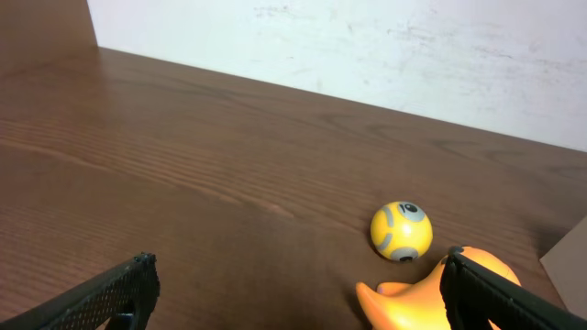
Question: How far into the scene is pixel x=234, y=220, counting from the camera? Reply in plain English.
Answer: It's about 31.7cm away.

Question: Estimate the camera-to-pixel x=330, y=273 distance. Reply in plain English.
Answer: The camera is 28.2cm from pixel x=330, y=273.

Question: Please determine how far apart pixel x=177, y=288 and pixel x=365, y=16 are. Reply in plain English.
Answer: Around 51.2cm, point to point.

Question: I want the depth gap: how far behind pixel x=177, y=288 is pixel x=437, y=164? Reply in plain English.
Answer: Approximately 21.4cm.

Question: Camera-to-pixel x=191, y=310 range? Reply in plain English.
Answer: The camera is 23.6cm from pixel x=191, y=310.

